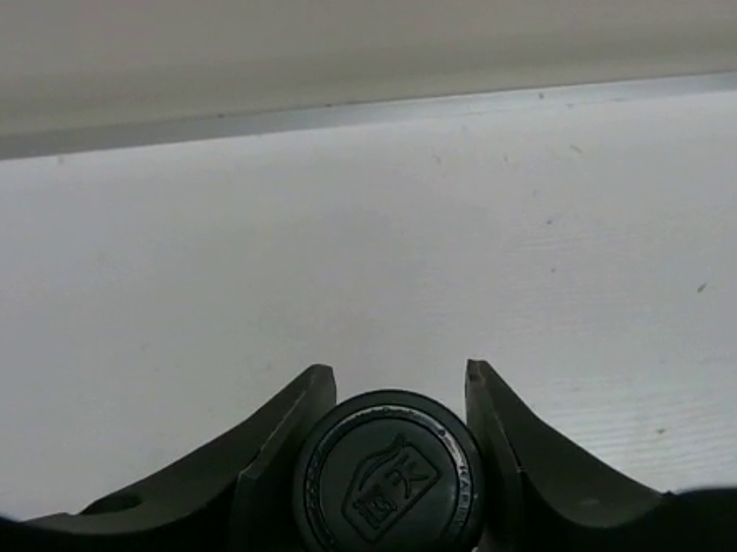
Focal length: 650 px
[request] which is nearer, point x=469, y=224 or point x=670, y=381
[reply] point x=670, y=381
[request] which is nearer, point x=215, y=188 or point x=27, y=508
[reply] point x=27, y=508
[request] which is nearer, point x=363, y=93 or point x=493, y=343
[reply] point x=493, y=343
